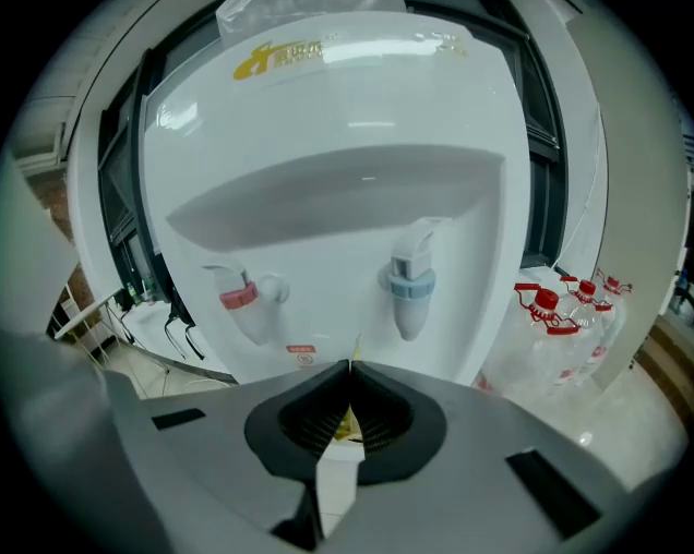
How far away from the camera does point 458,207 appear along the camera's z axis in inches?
3.97

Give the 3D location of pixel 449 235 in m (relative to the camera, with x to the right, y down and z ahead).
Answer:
(0.077, -0.032, 0.111)

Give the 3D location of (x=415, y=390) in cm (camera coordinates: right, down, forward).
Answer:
(3.1, 5.2, 6.3)

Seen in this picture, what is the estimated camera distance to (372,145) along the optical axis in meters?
0.079

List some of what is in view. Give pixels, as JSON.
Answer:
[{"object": "red tap", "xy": [240, 299]}]

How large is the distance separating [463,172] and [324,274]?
126mm

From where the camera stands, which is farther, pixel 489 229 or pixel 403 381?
pixel 489 229

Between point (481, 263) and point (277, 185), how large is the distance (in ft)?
0.530

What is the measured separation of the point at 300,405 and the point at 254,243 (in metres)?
0.119

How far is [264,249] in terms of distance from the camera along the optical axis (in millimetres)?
127

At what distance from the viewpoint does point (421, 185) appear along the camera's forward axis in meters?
0.094

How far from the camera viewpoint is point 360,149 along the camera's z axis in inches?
3.21

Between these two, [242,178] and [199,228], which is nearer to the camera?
[242,178]

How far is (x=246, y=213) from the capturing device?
0.357 feet

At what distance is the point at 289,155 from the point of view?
85mm

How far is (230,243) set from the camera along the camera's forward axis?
0.409 feet

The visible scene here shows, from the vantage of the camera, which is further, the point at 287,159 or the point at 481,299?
the point at 481,299
